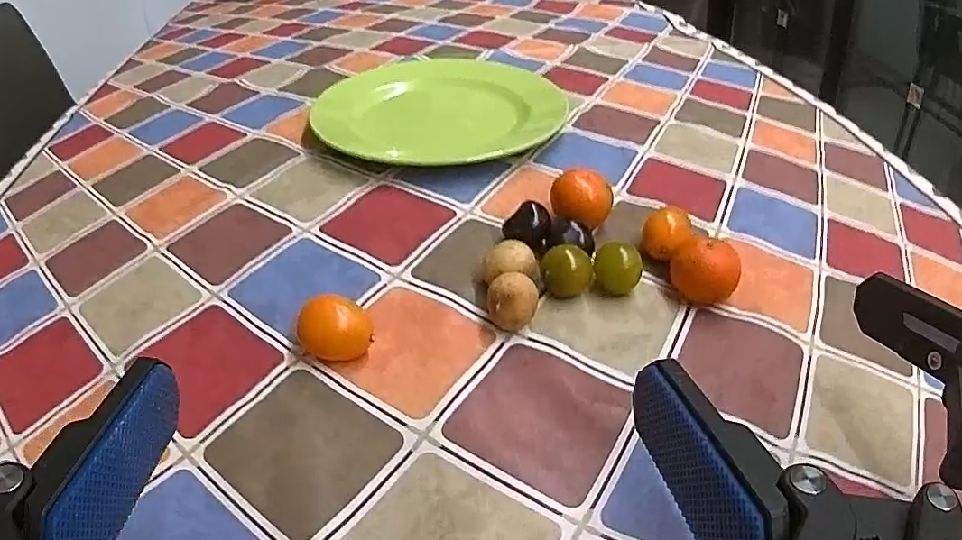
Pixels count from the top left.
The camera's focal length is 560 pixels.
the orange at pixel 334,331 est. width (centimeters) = 3.7
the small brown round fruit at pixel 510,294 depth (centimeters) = 26.4
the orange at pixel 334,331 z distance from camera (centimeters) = 25.3
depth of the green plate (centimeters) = 49.6
